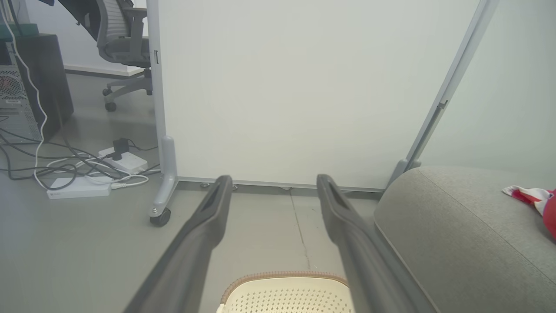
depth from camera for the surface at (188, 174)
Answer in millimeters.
764 mm.
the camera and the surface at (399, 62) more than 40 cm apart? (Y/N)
Y.
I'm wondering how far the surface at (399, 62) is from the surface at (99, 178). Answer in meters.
1.109 m.
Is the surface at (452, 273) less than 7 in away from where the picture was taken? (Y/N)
N.
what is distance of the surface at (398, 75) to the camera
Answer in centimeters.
68.2 cm.
